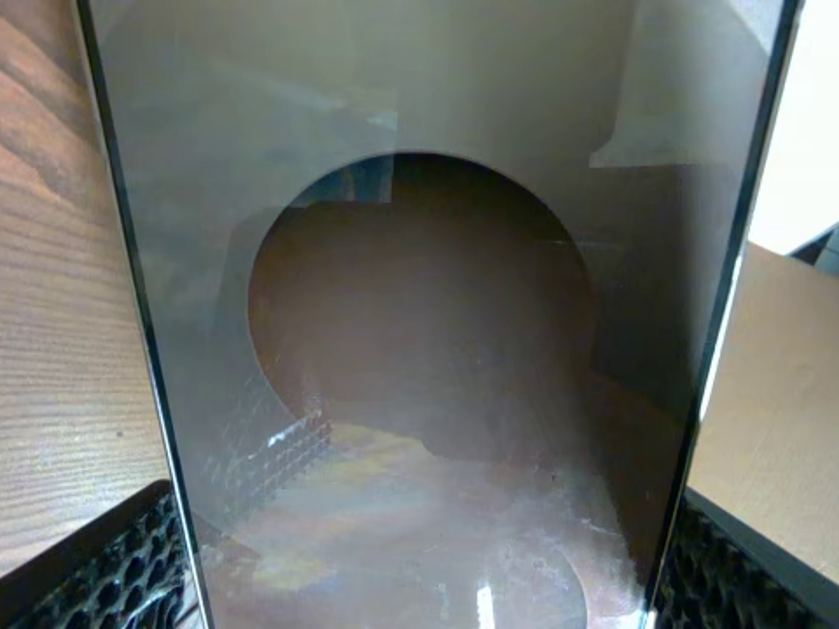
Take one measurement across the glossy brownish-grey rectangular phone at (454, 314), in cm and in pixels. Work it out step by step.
True span ≈ 7.8 cm
Endpoints: (140, 314), (724, 314)
Span in the image = 724 − 140 = 584 px
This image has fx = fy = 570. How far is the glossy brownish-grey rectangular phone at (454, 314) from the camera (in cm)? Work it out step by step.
Depth = focal length × true span ÷ span in the image = 570 × 7.8 ÷ 584 = 7.6 cm
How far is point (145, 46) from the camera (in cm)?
6.5
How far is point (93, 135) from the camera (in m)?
0.196
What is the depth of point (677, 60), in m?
0.063
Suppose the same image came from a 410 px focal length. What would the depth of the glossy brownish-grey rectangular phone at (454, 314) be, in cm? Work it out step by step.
Depth = focal length × true span ÷ span in the image = 410 × 7.8 ÷ 584 = 5.5 cm
